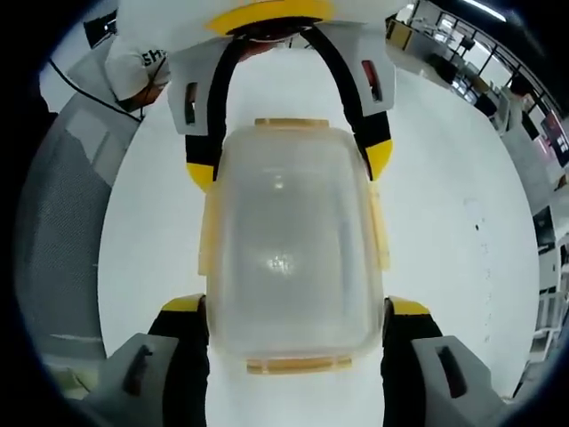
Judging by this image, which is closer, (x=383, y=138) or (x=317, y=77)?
(x=383, y=138)

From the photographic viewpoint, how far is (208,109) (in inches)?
3.26

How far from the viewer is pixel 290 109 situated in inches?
9.65

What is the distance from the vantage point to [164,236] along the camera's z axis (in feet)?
0.570

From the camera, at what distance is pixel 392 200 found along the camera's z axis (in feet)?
0.664

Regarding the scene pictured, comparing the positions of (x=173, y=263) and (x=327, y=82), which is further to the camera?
(x=327, y=82)

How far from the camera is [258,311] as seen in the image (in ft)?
0.534

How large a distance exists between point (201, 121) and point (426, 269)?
0.839 ft

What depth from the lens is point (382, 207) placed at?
0.198 m

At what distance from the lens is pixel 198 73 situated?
62mm

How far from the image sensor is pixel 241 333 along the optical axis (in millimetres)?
155

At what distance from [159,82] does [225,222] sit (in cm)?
64.6

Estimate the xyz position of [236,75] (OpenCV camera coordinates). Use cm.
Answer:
(-10.8, -28.0, 28.4)

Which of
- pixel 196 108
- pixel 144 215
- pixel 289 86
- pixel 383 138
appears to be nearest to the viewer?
pixel 196 108

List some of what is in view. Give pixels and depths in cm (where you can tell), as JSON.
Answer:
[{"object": "chair", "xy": [62, 205]}, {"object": "container", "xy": [289, 249], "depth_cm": 18.2}]

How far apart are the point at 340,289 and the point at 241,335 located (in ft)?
0.357

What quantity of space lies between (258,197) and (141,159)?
8.04 inches

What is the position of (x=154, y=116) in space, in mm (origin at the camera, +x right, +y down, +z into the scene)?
(-256, -186, 244)
